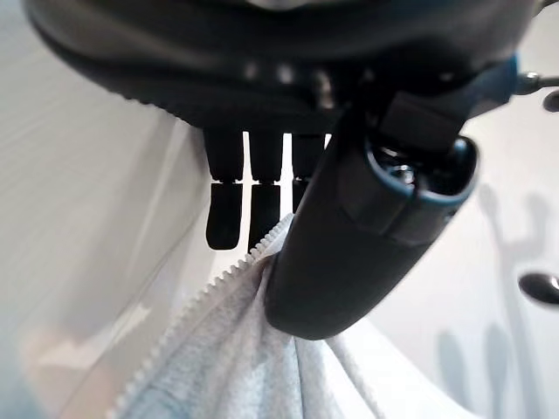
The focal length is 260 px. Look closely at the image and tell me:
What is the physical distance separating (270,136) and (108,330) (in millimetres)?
115

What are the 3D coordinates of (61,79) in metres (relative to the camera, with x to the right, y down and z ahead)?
(-0.067, -0.040, 0.076)

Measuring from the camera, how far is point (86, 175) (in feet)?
0.298

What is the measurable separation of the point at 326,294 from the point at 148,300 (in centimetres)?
11.1

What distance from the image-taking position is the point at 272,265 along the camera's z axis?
8.6cm

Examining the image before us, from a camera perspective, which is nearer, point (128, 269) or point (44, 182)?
point (44, 182)

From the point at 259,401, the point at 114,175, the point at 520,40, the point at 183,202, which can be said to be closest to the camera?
the point at 520,40

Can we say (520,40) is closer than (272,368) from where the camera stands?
Yes

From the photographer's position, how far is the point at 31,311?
8.7 cm

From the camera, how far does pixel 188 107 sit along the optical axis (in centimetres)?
7.4

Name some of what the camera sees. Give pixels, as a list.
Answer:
- cloth (228, 367)

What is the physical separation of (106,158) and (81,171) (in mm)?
13

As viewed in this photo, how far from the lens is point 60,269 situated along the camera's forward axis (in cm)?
9.2

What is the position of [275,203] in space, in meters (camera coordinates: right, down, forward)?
(-0.009, -0.008, 0.136)

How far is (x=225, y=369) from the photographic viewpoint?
0.260ft

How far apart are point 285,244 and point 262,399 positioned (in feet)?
0.155

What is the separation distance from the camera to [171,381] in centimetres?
7.6

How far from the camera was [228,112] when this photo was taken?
78mm
